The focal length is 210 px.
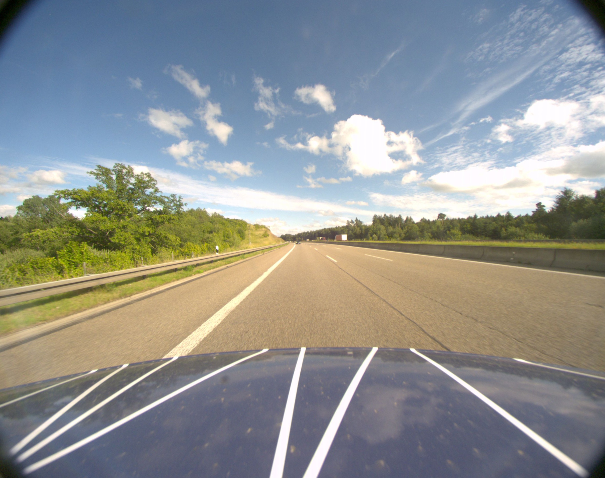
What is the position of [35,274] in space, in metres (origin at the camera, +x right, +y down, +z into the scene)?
(-16.35, 1.99, 12.93)

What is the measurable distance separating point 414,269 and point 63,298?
1246cm

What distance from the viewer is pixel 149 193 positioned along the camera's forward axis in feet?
142

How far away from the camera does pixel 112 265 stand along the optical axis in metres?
15.5

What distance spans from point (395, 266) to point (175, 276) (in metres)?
11.3

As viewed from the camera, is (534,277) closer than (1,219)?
Yes

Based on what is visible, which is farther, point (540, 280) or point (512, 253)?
point (512, 253)

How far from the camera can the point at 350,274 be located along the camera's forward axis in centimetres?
993

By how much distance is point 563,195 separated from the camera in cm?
6692

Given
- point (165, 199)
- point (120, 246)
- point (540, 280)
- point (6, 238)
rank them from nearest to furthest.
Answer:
point (540, 280) → point (120, 246) → point (165, 199) → point (6, 238)

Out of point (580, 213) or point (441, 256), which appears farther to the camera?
point (580, 213)

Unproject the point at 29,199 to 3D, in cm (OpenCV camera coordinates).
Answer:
(-7592, -1156, 5874)

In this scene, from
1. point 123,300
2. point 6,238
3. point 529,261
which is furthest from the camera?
point 6,238

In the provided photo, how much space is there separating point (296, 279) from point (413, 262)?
868 centimetres

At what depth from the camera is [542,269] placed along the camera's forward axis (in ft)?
30.8

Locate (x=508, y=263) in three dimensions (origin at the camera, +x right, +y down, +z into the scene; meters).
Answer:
(10.53, 1.15, 10.93)

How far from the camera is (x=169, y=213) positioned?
42834 millimetres

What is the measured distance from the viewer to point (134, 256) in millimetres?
18301

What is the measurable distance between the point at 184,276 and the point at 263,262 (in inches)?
284

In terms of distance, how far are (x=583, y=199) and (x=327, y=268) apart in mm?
81699

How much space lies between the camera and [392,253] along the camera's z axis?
21.4 meters

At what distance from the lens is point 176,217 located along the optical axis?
3774cm

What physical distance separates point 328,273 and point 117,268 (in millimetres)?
15802
